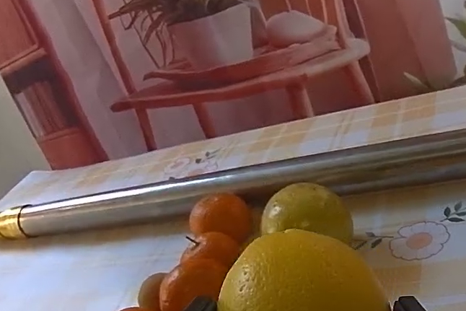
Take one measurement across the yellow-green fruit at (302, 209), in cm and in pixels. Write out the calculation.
True span ≈ 4.4 cm
Opposite edges: (265, 206), (350, 215)
Span in pixels = sqrt((350 - 265)^2 + (215 - 206)^2) = 85 px
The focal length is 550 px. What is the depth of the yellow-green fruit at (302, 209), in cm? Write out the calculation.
Distance from the camera = focal length * true span / span in pixels = 550 * 4.4 / 85 = 28.5 cm
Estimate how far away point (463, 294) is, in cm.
23.1
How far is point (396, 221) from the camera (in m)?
0.294
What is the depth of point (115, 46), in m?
0.849
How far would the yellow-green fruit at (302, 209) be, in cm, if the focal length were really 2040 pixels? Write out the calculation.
Distance from the camera = focal length * true span / span in pixels = 2040 * 4.4 / 85 = 105.6 cm
